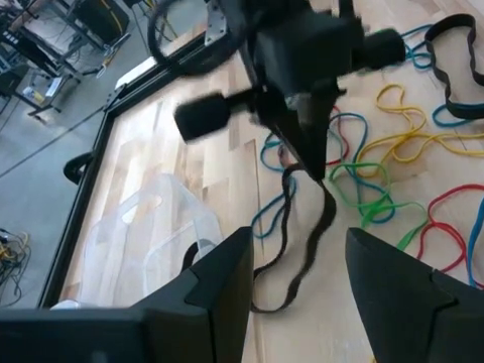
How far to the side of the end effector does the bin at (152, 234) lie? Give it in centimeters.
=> That's 17.5 cm left.
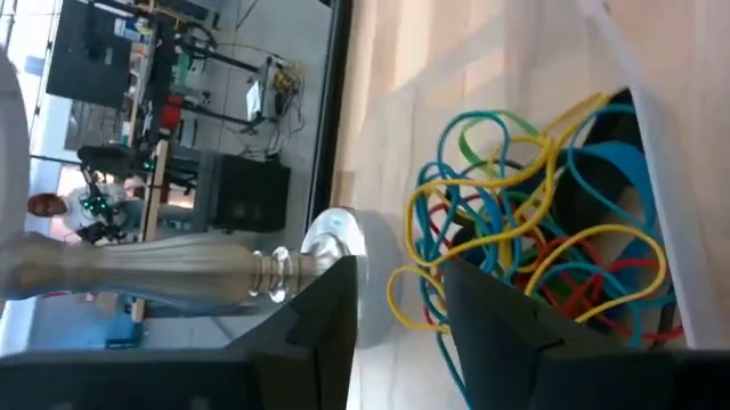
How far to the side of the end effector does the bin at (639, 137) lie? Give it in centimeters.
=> That's 10.0 cm right.
